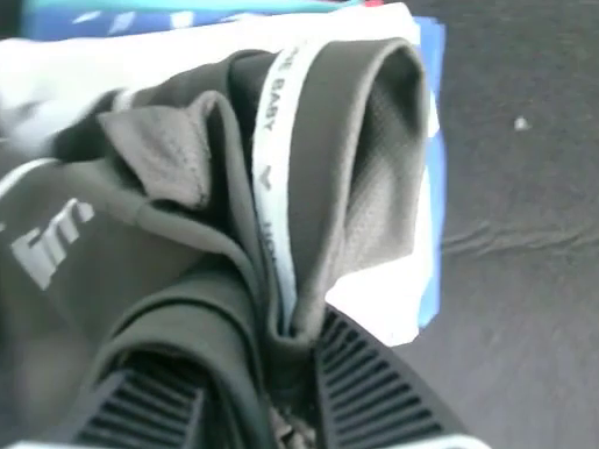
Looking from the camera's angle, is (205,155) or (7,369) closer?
(205,155)

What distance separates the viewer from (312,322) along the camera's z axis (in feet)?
0.37

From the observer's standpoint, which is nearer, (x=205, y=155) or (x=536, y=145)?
(x=205, y=155)

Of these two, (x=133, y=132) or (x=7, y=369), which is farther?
(x=7, y=369)

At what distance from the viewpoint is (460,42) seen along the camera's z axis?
0.33 m

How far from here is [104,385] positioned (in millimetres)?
91

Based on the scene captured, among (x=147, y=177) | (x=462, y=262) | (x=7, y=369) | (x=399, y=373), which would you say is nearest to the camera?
(x=399, y=373)

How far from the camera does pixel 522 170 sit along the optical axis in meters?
0.34

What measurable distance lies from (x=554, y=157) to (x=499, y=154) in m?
0.04

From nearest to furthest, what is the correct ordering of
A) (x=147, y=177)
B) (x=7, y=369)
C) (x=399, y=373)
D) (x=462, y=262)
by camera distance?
(x=399, y=373), (x=147, y=177), (x=7, y=369), (x=462, y=262)

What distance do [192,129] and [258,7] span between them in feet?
0.45

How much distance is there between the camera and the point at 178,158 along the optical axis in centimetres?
13.1

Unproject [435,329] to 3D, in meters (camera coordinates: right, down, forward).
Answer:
(0.080, 0.062, 0.315)

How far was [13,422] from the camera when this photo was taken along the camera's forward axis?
0.834ft

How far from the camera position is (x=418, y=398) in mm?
92

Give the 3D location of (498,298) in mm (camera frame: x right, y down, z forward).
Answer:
(121, 45, 327)

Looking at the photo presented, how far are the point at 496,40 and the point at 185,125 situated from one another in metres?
0.27

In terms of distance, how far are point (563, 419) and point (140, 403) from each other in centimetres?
32.2

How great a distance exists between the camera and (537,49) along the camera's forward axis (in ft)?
1.12

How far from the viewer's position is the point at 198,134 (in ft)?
0.43

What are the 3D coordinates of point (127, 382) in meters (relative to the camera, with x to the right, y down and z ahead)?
(-0.030, 0.027, 0.092)

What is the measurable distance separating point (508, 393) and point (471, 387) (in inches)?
1.00

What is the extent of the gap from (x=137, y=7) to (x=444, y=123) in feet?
0.61
